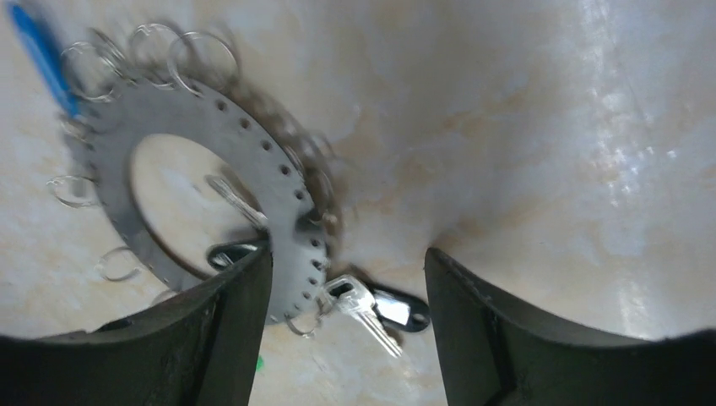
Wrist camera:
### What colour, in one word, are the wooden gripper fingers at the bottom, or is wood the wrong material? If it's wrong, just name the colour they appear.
Black

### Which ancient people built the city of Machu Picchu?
The Inca

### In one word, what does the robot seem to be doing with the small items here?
Sorting

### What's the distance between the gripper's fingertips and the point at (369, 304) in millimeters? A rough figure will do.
36

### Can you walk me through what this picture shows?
A grey ring-shaped plate with holes around its rim lies on a glossy, beige marbled surface, with thin metal rings at its edge. Small metal and black items lie inside and beside it, and there is something bright blue at the upper left. Two dark gripper fingers reach in from the bottom of the view.

